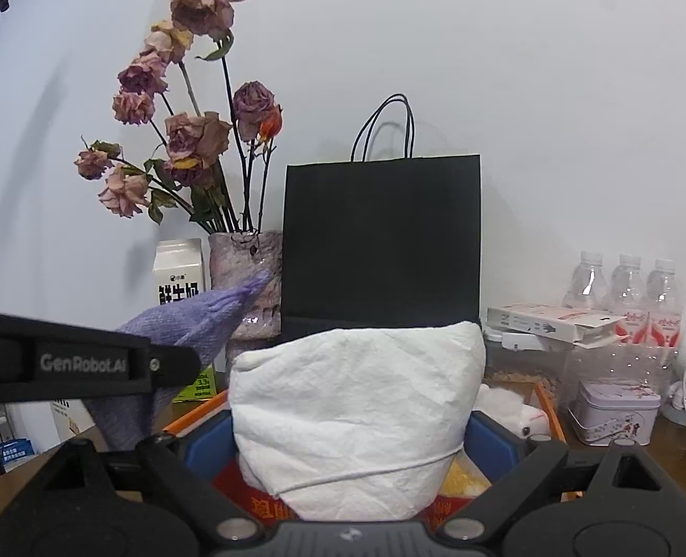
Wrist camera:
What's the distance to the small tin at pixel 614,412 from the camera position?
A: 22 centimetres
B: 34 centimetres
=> B
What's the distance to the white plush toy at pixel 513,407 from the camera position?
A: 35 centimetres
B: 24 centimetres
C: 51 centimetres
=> B
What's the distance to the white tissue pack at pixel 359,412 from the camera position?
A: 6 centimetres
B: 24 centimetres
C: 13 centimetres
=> C
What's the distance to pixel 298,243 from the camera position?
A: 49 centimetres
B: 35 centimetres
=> A
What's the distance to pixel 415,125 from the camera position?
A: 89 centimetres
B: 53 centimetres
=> B
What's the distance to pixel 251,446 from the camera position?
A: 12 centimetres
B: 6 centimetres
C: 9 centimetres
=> A
